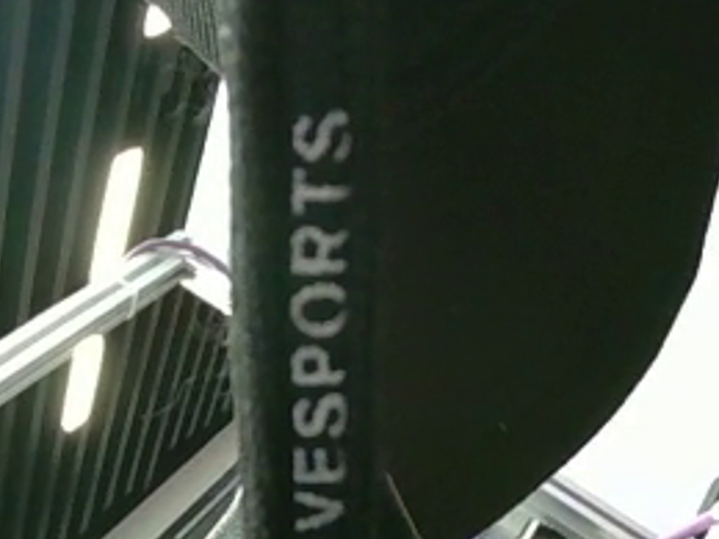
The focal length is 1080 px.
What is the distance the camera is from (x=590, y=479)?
33.65 inches

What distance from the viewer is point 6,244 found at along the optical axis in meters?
2.82

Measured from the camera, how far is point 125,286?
3.110ft

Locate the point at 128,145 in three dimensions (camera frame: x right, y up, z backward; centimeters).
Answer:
(-65.6, 34.8, -310.6)

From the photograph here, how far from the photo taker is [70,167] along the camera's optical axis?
9.514 feet

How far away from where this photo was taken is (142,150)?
10.508 feet

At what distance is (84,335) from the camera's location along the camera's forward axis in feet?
2.96

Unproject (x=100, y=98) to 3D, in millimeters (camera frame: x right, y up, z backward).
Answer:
(-680, 446, -2881)

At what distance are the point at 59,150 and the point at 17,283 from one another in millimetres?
402

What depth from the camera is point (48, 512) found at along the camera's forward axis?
3908mm

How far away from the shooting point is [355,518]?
6.9 centimetres

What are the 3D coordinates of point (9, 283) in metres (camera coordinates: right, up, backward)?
(-0.944, -0.041, -2.921)

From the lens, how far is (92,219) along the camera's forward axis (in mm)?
3124
